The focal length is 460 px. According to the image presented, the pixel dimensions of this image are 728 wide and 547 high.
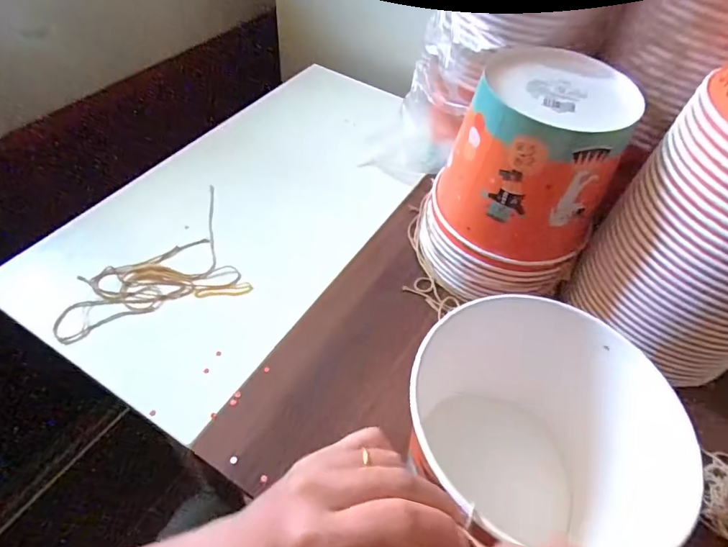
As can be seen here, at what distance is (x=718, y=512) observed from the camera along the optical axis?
364mm

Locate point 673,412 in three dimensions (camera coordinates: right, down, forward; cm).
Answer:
(18.9, 8.5, 28.4)

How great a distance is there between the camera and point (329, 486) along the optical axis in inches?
8.02

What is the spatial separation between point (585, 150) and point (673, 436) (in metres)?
0.211

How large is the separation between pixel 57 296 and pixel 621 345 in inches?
22.58

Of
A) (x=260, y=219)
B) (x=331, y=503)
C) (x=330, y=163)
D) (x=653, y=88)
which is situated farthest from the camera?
(x=330, y=163)

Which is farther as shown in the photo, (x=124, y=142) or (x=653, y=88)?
(x=124, y=142)

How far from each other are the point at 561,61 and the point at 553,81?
0.124 feet

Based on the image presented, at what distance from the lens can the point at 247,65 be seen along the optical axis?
3.097 feet

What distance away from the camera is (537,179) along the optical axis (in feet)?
1.268

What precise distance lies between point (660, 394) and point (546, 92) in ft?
0.844

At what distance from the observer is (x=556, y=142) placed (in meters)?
0.365

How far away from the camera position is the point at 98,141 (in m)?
0.771

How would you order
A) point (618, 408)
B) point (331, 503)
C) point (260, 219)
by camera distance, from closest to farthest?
point (331, 503) < point (618, 408) < point (260, 219)

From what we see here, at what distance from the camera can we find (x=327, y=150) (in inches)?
30.29

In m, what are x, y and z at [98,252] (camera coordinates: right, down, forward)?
(-0.323, -0.025, 0.565)

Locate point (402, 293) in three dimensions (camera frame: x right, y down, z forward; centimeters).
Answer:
(4.1, 2.1, 49.4)

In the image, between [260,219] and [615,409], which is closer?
[615,409]

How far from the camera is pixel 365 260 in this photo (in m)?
0.521

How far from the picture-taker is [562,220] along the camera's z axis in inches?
16.01

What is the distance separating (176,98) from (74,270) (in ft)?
1.507

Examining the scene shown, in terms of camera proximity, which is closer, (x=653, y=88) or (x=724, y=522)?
(x=724, y=522)

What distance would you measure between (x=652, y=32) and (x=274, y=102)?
1.622ft
